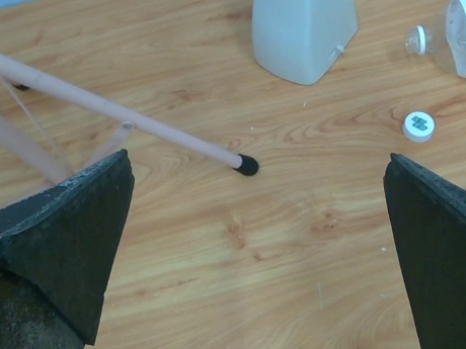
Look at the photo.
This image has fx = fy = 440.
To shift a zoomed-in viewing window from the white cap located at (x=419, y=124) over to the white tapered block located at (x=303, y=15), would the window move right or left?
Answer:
Left.
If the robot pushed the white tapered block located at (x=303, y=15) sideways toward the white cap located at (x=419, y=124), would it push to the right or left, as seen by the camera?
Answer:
Right.
